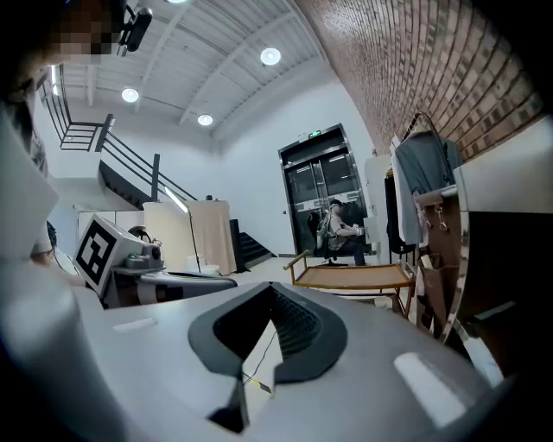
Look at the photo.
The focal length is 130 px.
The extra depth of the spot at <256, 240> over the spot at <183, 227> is 1.92 metres.
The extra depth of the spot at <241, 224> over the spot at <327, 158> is 1.43 metres.
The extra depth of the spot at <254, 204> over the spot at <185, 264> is 1.98 metres.
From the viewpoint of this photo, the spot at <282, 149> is 3.55 metres away.
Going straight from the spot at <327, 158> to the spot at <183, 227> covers 3.78 metres.
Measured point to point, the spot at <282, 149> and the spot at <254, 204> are 1.90 metres apart.
